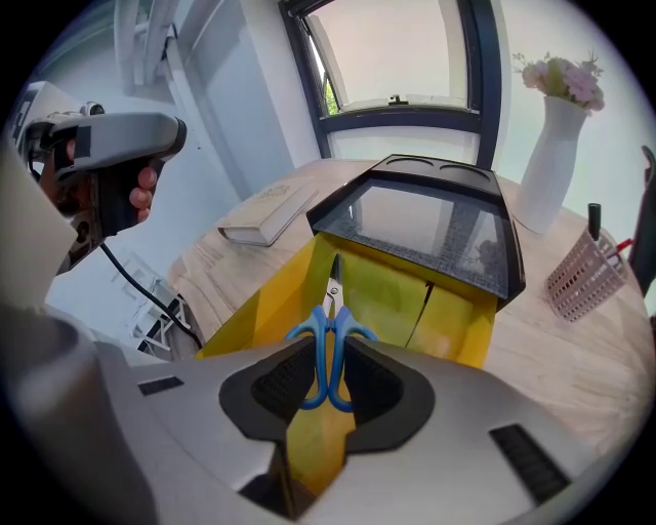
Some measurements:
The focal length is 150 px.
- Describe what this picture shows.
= A gripper holds a pair of blue-handled scissors over an open yellow box on a wooden table, with a book, a vase of flowers and a pen holder around it.
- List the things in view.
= Scissors, yellow box, book, vase, flowers, pen holder, table, window, gripper
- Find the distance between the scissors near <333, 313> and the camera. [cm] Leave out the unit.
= 12
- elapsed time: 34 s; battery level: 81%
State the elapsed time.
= The elapsed time is 34 s.
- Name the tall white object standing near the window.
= A vase of flowers
